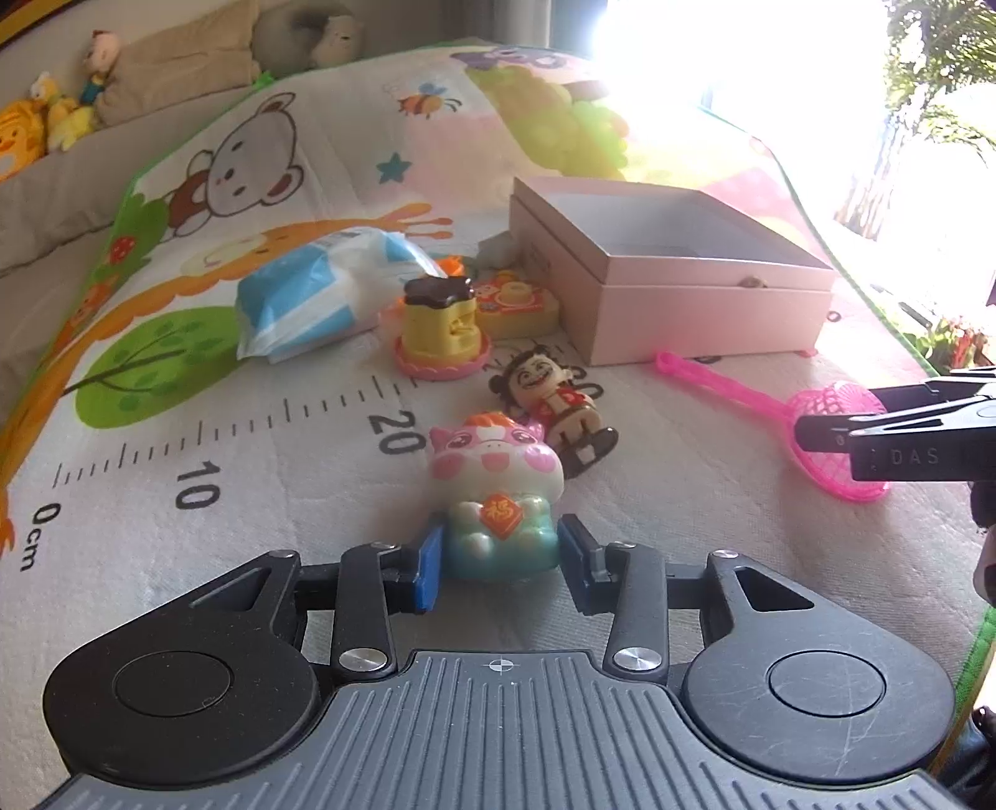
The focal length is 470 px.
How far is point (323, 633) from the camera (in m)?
0.131
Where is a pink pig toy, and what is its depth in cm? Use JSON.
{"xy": [498, 492], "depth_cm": 13.6}
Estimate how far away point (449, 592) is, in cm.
15.5
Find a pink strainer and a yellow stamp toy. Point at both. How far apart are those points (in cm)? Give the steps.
Pink strainer: at (813, 457), depth ≈ 19.2 cm
Yellow stamp toy: at (441, 330), depth ≈ 23.5 cm
Offset across the image ≈ 19.6 cm
Depth offset = 23.5 − 19.2 = 4.3 cm
Distance = √(offset across the image² + depth offset²) = √(19.6² + 4.3²) = 20.1 cm
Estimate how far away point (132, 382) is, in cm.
23.6
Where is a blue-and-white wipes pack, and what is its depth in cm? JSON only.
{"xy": [317, 293], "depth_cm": 22.8}
